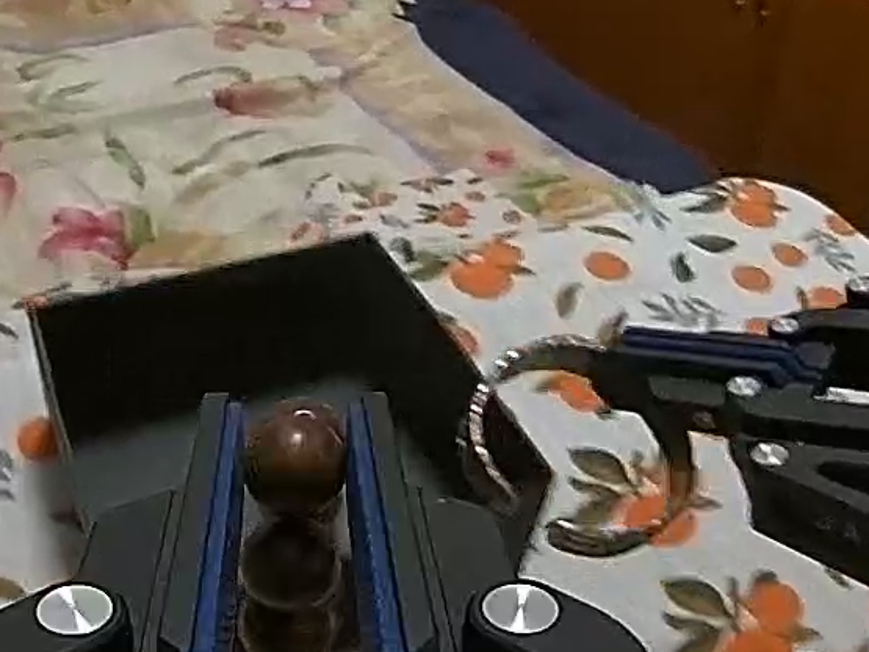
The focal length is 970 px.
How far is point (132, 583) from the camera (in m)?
0.087
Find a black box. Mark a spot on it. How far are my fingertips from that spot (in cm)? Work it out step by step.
Where the fingertips would meet: pixel (294, 435), depth ~ 13.1 cm
Black box: pixel (328, 323), depth ~ 36.3 cm
Ahead = object depth - fingertip depth = 36.3 - 13.1 = 23.2 cm
Right of the fingertips ~ 1.2 cm
Down from the fingertips ~ 1.8 cm
Straight-line distance = sqrt(ahead**2 + right**2 + down**2) = sqrt(23.2**2 + 1.2**2 + 1.8**2) = 23.3 cm
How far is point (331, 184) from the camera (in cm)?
91.9
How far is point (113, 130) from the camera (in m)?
1.110
